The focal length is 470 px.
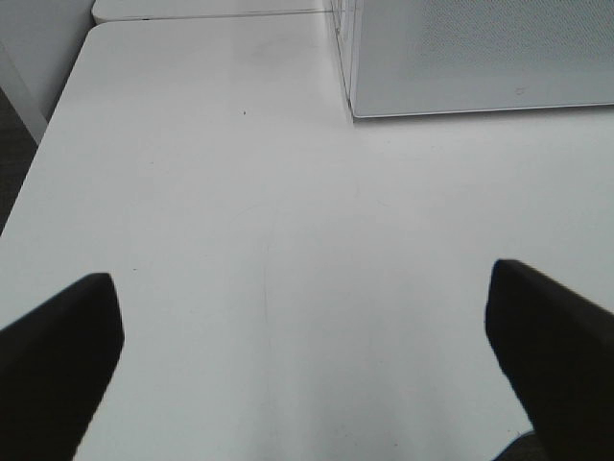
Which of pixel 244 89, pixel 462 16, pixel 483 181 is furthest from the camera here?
pixel 244 89

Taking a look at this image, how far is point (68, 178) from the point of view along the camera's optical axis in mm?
497

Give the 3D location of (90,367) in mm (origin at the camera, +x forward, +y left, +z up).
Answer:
(105, 47, -35)

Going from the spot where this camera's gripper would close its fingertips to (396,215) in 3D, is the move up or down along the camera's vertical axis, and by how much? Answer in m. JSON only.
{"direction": "up", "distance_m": 0.026}

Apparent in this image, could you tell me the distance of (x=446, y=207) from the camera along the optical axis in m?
0.456

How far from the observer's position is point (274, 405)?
1.117ft

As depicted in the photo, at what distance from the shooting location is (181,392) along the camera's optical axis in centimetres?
34.8

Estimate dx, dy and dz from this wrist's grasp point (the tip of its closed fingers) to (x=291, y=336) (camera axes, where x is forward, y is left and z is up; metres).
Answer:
(0.253, 0.011, -0.069)

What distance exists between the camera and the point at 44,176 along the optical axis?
0.500 m

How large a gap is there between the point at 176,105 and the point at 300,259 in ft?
0.901

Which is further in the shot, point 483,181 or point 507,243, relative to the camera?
point 483,181

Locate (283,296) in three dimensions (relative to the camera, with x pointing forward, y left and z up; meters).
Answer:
(0.398, 0.018, -0.073)

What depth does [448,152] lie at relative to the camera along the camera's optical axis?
1.662 ft

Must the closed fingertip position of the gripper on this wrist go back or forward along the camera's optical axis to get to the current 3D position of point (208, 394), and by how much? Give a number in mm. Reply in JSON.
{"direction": "forward", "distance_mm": 226}

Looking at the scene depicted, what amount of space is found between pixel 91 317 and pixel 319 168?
1.320 feet

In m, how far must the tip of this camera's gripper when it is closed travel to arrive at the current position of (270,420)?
0.244

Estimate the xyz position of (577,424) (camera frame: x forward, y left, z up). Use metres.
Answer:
(0.090, -0.051, -0.041)

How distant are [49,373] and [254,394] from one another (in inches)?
10.90

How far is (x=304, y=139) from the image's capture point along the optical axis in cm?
52.8

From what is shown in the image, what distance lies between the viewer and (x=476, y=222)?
44.4 centimetres

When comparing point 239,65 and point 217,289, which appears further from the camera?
point 239,65

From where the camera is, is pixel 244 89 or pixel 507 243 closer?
pixel 507 243

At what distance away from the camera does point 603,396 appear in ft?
0.271

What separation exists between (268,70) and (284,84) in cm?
4.0

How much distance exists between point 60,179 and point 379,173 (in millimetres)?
331

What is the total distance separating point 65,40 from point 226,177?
344 millimetres

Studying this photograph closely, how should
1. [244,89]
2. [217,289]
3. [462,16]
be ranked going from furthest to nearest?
[244,89], [462,16], [217,289]
